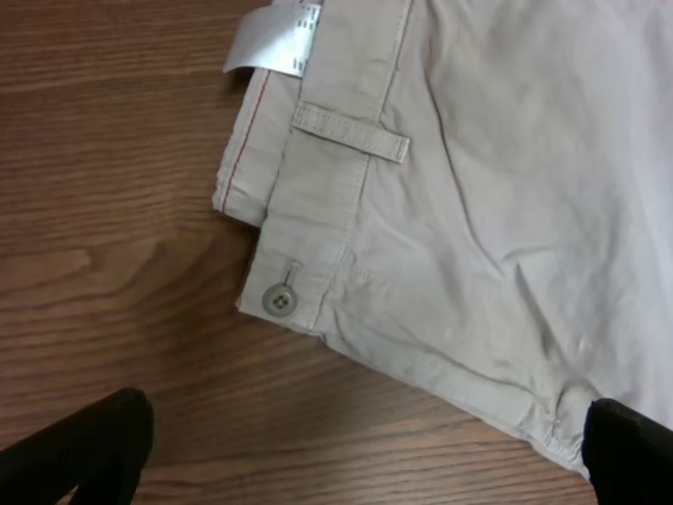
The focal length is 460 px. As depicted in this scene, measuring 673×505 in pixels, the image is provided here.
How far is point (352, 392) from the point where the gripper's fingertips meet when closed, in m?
0.168

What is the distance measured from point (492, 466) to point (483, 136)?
191mm

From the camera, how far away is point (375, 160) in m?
0.247

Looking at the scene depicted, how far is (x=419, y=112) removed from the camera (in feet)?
0.822

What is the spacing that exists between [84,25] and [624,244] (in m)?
0.324

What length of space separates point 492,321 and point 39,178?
25.8 cm

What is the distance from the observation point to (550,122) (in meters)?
0.251

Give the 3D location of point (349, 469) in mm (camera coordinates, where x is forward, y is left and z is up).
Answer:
(256, -8, -122)

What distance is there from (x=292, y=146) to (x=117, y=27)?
0.385 ft

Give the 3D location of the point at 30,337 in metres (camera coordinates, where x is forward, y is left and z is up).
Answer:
(0.253, 0.162, -0.045)

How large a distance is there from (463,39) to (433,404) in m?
0.208

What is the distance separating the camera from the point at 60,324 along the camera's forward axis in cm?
25.4

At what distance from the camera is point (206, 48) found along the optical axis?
0.844ft

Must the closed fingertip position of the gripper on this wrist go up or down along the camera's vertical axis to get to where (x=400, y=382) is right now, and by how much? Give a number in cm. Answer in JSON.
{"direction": "down", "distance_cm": 4.0}

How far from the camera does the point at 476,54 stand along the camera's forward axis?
0.253 metres

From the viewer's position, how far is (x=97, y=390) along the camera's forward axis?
0.254 meters

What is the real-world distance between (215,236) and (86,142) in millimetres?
85

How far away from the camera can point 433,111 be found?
0.828 feet

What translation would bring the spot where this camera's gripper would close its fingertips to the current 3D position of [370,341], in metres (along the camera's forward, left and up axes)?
(0.154, -0.013, -0.015)

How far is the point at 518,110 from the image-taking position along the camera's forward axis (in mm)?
251

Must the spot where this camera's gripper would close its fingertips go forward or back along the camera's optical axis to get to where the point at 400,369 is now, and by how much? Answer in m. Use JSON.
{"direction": "forward", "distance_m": 0.155}

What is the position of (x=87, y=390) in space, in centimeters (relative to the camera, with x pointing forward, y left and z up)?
(25.4, 13.3, -7.4)
